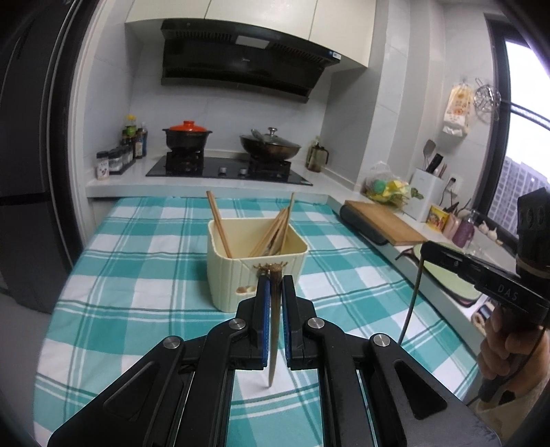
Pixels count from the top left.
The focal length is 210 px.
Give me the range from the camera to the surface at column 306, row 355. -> ~62 millimeters
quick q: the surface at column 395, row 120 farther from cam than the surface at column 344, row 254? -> yes
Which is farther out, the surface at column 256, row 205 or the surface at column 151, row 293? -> the surface at column 256, row 205
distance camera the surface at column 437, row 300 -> ~402 millimeters
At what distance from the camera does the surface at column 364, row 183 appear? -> ~1048 millimeters
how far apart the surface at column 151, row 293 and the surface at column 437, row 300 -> ~660 millimeters
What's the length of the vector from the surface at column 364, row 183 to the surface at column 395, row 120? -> ~413 millimeters
